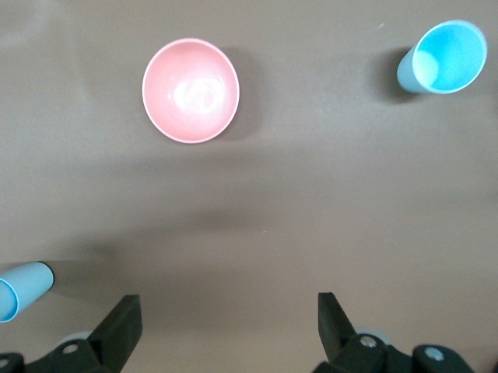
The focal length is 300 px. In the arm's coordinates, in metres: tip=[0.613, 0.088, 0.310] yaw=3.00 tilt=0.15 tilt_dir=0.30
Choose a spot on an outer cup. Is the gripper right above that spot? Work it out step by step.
Outer cup: at (447, 60)
Where the gripper would land: (269, 189)
Gap right in the picture ≈ 0.233 m
Gap up in the picture ≈ 0.178 m
Picture right, in the arm's axes = (cos(yaw), sin(yaw)) = (cos(3.00), sin(3.00)) = (-0.990, 0.141)
Picture up, in the arm's axes = (-sin(yaw), cos(yaw)) = (-0.141, -0.990)
Move = gap right × picture right + gap up × picture up = 0.233 × (-0.990, 0.141) + 0.178 × (-0.141, -0.990) = (-0.256, -0.143) m
Goal = tip + move = (0.613, 0.088) + (-0.256, -0.143) = (0.357, -0.055) m
Length of the move = √((-0.256)² + (-0.143)²) = 0.293 m
Lined up (within 0.02 m)? 0.293 ≥ 0.02, so no
